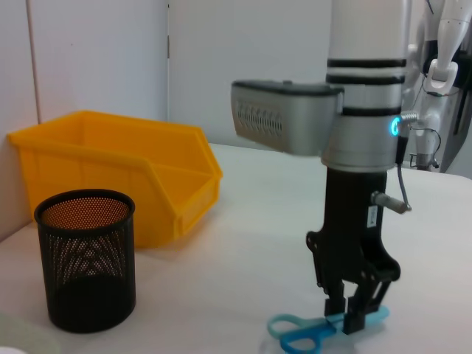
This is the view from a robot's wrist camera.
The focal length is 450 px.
Prompt: width check, the pen holder at pixel x=77, y=246 vs 7 inches: is it wider
Response: no

Prompt: Using depth, how far is the pen holder at pixel x=77, y=246 from the scissors at pixel x=315, y=330 (inches)?
Response: 8.6

Prompt: what length is the pen holder at pixel x=77, y=246
(in inches)
Response: 5.0

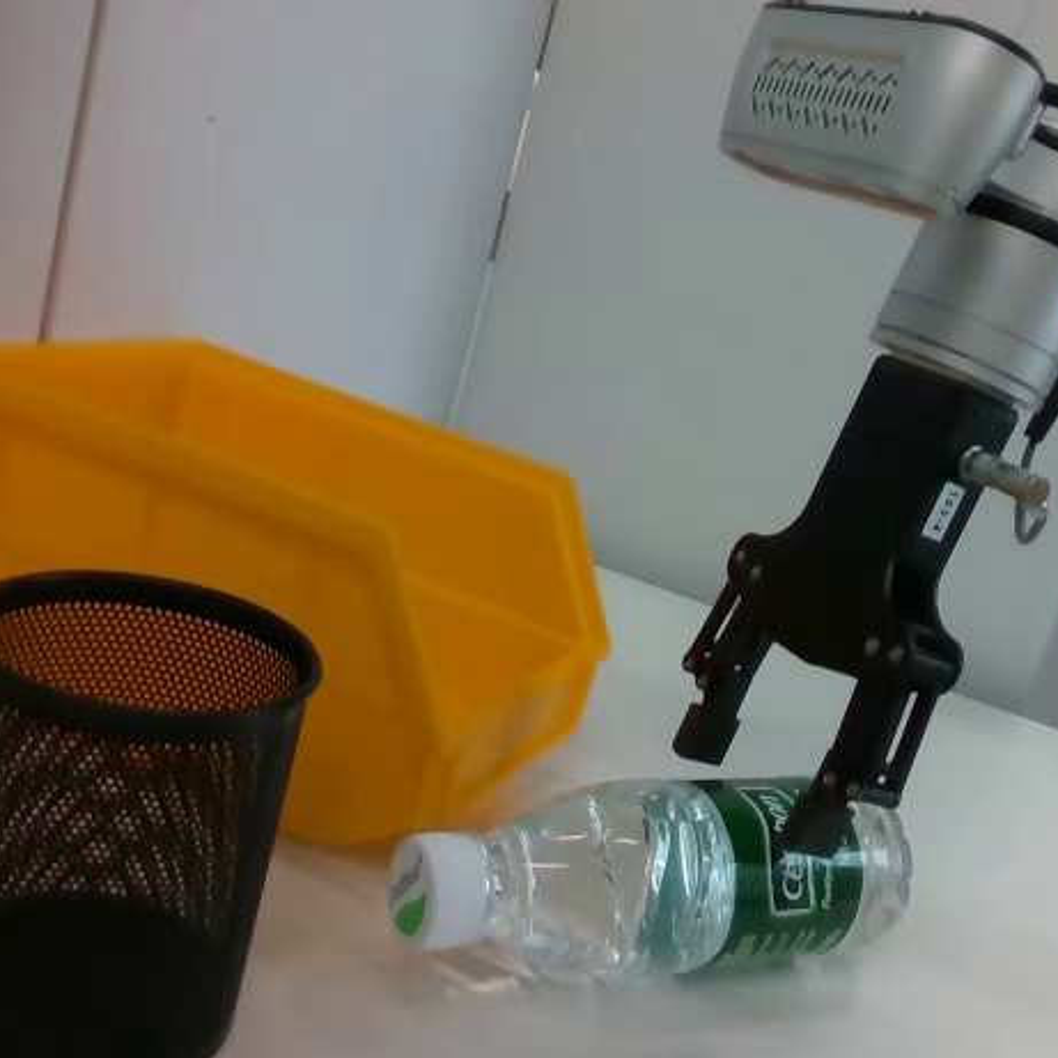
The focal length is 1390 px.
Prompt: width check, the bottle at pixel x=629, y=877 vs 0.94 inches: is it wider
Response: yes

